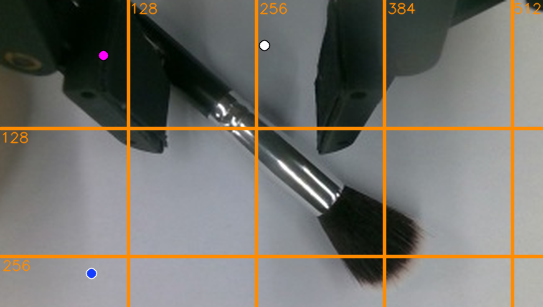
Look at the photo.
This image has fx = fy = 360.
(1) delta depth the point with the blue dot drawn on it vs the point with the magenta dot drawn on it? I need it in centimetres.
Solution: 5.5cm
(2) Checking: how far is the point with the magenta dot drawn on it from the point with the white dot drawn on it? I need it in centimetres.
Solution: 6.6cm
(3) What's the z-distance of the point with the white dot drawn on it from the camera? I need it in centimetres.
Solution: 12.4cm
